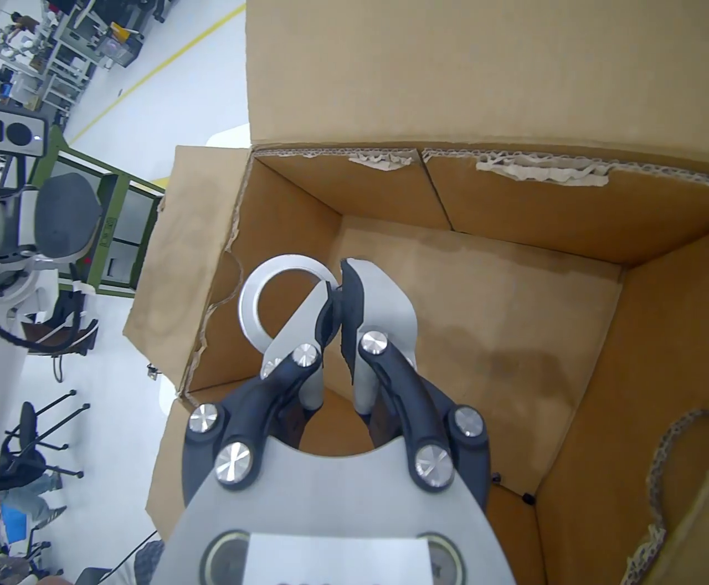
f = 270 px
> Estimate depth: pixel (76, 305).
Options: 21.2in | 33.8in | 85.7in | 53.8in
85.7in
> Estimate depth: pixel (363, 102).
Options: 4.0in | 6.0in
6.0in
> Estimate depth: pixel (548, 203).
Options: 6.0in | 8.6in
6.0in
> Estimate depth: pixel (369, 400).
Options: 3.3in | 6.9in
3.3in
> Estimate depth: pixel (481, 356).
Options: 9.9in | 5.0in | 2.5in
9.9in
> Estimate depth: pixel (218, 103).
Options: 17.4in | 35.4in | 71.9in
71.9in
